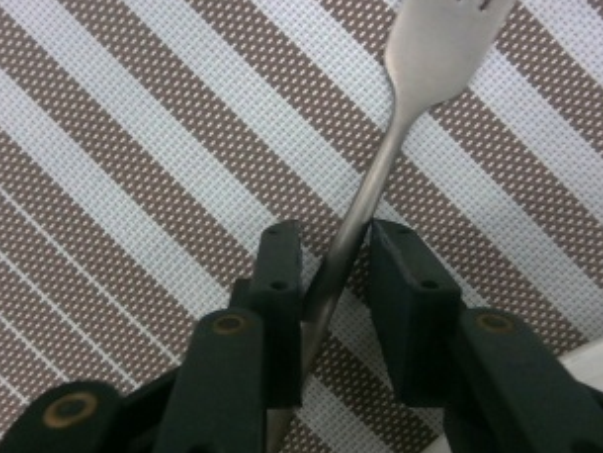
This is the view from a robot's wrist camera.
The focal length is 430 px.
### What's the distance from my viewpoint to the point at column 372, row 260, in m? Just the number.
0.09

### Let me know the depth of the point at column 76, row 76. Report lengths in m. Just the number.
0.11

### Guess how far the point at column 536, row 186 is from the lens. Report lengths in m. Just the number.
0.11

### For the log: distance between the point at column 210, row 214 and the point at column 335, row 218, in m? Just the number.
0.03

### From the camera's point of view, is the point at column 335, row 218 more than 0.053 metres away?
Yes

